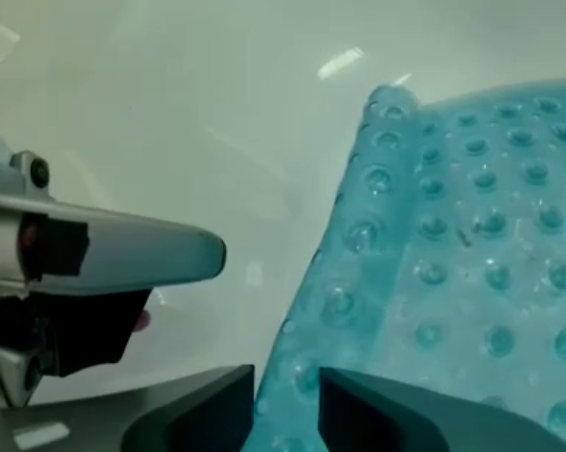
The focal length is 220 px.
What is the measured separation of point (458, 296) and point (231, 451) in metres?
0.15

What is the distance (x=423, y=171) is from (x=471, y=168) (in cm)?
4.0

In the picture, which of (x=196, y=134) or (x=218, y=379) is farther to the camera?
(x=196, y=134)

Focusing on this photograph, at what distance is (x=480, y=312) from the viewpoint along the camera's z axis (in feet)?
0.33

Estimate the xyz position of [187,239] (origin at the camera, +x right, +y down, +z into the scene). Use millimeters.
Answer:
(-41, 5, 90)

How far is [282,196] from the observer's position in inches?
10.66

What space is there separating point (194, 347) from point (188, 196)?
18.9cm

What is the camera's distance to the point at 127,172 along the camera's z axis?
9.79 inches

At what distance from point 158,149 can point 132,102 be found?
8.1cm

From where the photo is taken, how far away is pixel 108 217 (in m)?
0.07

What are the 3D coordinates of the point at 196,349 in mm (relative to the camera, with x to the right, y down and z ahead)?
(-111, 151, 237)

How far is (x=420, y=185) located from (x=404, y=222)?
0.119ft

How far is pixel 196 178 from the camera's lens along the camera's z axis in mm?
263

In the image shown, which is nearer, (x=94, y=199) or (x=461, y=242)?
(x=461, y=242)

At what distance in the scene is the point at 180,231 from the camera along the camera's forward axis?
0.09 metres

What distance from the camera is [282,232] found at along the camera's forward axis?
26.2 centimetres

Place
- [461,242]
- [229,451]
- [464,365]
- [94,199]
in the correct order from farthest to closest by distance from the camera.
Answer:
1. [94,199]
2. [461,242]
3. [464,365]
4. [229,451]

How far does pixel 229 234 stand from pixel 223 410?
0.701 ft

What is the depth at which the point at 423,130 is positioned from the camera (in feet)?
0.62

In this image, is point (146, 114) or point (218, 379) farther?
point (146, 114)

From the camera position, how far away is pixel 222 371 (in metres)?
0.08

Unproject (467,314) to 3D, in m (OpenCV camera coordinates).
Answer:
(0.115, 0.051, 0.105)

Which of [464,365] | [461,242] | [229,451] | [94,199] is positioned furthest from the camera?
[94,199]
